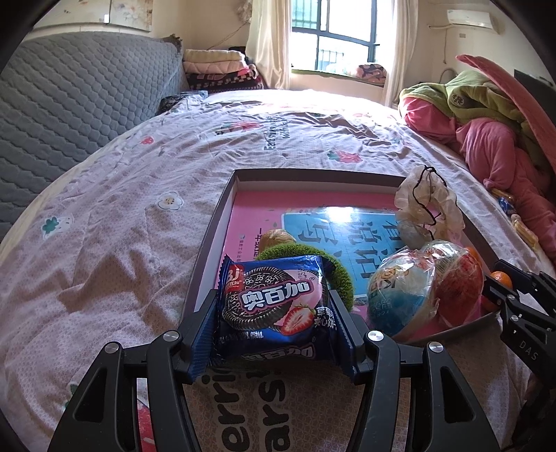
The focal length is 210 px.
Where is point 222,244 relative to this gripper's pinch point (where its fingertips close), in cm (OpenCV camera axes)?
(-5.0, -2.9, 7.2)

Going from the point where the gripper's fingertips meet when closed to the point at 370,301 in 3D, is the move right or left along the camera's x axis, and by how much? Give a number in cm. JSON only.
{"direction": "right", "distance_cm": 5.8}

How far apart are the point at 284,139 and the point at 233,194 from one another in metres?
0.241

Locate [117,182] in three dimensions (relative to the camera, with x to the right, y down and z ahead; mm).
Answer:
(-274, -98, 291)

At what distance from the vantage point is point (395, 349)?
63 millimetres

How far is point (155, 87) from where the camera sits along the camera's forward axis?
0.828 metres

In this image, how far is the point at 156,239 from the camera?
0.663 ft

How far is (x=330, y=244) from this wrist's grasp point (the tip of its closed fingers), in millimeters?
96

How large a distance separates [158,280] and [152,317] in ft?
0.121

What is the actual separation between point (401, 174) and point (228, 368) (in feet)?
1.363

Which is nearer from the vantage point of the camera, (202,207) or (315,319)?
(315,319)

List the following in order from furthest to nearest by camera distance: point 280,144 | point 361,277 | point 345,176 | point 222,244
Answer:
point 280,144 > point 345,176 > point 222,244 > point 361,277

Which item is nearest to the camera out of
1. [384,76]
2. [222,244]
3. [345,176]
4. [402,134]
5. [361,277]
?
[361,277]

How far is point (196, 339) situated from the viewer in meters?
0.073

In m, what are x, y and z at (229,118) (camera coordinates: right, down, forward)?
(-0.131, -0.346, 0.542)

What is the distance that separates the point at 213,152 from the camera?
1.184ft

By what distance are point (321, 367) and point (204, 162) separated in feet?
1.079

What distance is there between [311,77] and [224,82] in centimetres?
133.1

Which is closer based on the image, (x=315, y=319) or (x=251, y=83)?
(x=315, y=319)

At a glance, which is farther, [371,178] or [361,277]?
[371,178]

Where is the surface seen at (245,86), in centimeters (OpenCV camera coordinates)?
(-24.3, -125.6, 143.3)

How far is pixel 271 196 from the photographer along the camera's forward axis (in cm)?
26.6

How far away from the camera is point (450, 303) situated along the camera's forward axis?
0.369 feet

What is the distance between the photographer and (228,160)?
0.340 meters

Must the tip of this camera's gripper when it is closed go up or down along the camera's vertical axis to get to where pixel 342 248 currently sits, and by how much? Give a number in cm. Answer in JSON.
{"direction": "up", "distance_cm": 2.6}

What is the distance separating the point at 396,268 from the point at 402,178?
0.221 meters

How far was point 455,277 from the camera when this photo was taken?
0.363 feet
